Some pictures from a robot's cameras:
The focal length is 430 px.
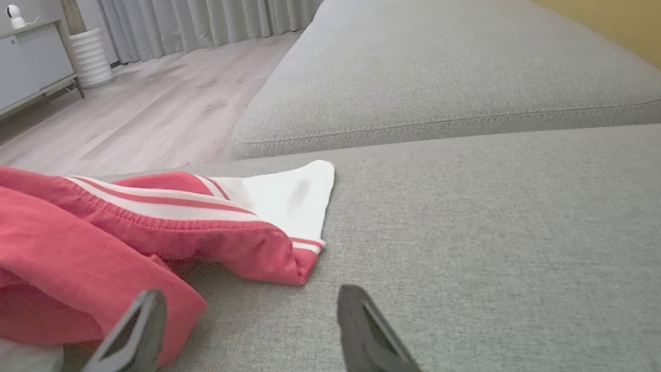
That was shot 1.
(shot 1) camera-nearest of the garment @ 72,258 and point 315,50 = garment @ 72,258
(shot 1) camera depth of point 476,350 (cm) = 17.1
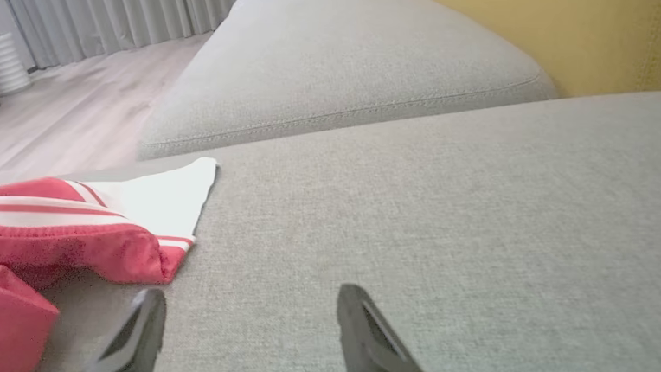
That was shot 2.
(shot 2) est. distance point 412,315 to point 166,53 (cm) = 319.3
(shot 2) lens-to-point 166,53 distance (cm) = 298.8
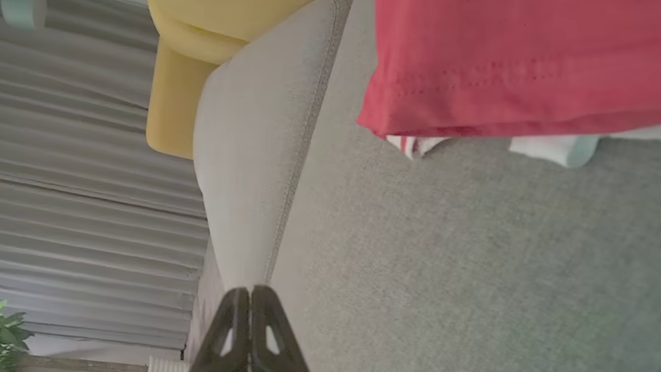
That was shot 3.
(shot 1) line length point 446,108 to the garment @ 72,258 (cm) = 48.0
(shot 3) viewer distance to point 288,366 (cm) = 7.1
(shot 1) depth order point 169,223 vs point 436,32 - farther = point 436,32
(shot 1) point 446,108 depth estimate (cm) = 55.1
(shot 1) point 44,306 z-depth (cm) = 14.8
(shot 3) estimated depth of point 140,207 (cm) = 348.1
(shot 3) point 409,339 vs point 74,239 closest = point 409,339
